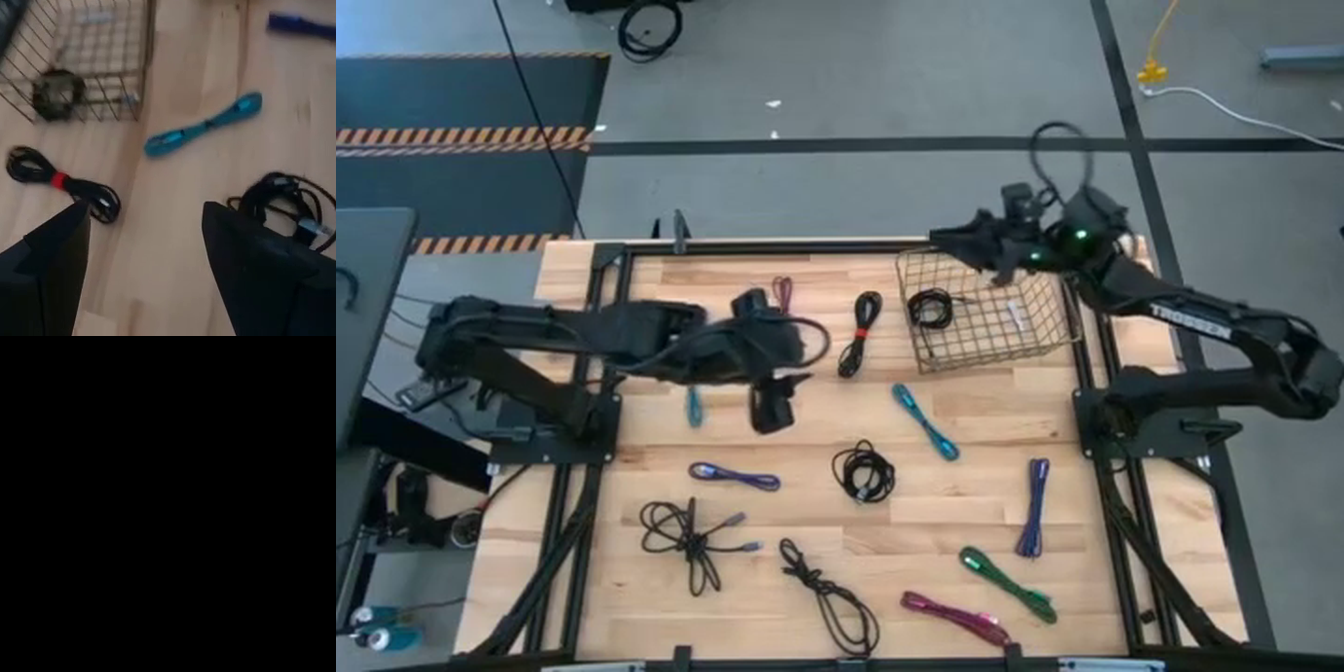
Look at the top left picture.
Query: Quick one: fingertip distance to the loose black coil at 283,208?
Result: Around 30.8 cm to the loose black coil at 283,208.
